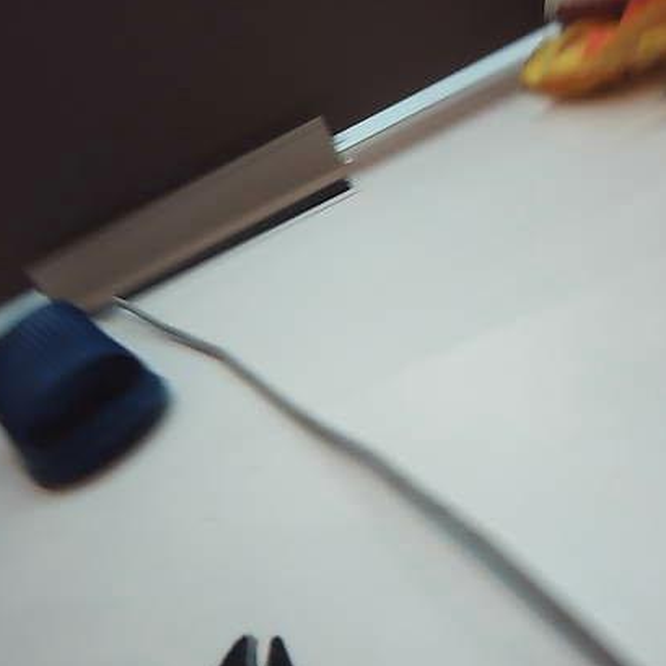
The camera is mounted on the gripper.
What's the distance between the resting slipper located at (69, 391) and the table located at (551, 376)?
My estimate is 33 cm.
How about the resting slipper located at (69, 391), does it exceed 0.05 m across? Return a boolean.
True
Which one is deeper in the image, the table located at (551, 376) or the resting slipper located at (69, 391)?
the resting slipper
